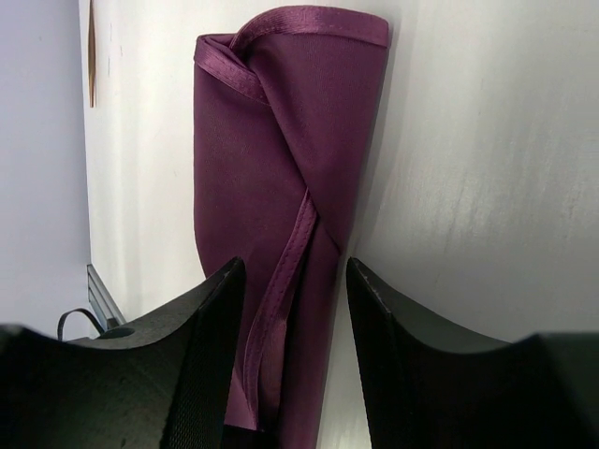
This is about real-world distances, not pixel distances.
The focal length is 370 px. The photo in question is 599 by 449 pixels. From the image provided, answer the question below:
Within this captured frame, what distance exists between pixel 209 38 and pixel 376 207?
0.095 meters

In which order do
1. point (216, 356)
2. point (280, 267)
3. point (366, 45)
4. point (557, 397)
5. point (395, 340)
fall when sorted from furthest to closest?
point (280, 267) > point (366, 45) > point (216, 356) > point (395, 340) > point (557, 397)

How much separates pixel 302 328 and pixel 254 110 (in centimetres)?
9.3

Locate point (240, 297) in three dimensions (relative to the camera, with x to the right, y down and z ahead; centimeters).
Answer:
(-2.2, 2.7, 13.5)

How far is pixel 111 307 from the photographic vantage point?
0.541 meters

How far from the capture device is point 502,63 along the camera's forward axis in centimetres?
9.9

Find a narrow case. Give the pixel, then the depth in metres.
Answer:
(282, 140), 0.144 metres

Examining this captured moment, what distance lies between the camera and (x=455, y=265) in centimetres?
11.5

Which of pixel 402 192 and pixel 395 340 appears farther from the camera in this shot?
pixel 402 192

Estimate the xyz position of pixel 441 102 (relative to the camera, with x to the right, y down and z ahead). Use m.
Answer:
(0.044, -0.038, 0.114)

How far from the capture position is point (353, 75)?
12.5 centimetres

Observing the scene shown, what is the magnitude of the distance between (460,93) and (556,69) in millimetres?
25

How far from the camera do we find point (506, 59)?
9.9 cm

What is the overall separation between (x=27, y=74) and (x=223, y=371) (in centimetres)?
69.4

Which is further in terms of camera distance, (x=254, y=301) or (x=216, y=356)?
(x=254, y=301)

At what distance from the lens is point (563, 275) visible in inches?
3.62

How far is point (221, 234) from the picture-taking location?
166mm

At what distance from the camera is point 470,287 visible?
11.2 cm
